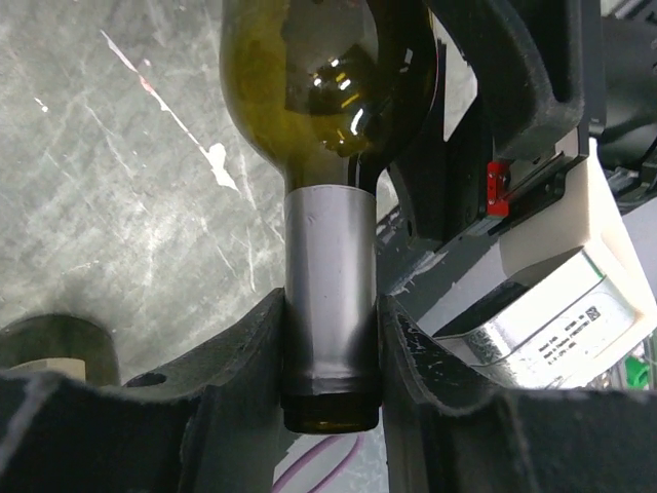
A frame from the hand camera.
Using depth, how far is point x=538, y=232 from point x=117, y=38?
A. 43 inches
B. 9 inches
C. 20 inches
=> B
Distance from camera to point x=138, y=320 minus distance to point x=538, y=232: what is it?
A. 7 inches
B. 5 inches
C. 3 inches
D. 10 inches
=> A
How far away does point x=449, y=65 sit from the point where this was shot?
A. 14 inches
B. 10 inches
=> A
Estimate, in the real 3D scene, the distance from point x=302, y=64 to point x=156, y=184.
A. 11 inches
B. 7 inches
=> B
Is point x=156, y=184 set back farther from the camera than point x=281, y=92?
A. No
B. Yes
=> B
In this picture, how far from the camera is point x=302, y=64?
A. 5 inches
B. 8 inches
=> A
